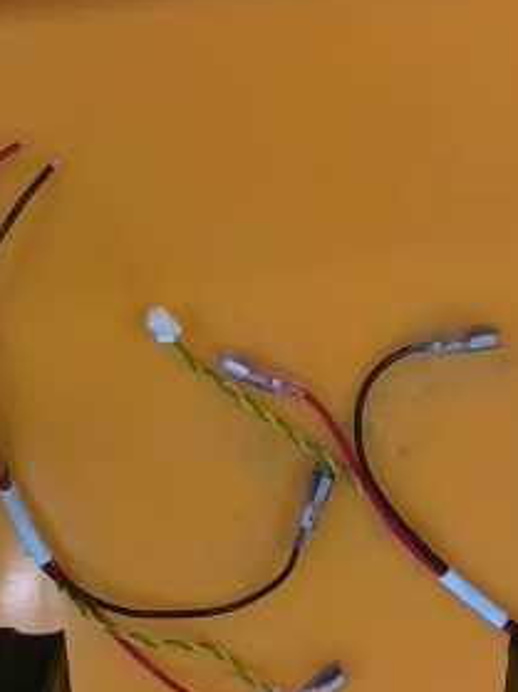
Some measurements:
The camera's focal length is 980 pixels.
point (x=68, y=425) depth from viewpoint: 26cm.
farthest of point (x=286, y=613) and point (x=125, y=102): Point (x=286, y=613).
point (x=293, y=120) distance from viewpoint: 22cm.
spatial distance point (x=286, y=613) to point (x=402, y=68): 15cm.
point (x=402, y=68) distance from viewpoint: 22cm.
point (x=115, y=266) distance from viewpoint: 24cm.
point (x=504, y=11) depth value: 21cm.
